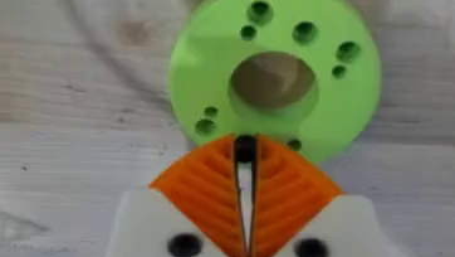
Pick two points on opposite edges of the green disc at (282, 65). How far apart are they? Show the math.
True size ≈ 8.6 cm
Opposite edges: (173, 48), (380, 81)
Size in the image = √((380 − 173)² + (81 − 48)²) = 210 px
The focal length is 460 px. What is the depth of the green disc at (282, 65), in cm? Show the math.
Depth = focal length × true size ÷ size in the image = 460 × 8.6 ÷ 210 = 18.8 cm
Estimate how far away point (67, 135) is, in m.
0.240
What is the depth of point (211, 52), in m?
0.187
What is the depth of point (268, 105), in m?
0.218
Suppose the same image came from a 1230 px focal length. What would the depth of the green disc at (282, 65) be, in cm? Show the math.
Depth = focal length × true size ÷ size in the image = 1230 × 8.6 ÷ 210 = 50.4 cm
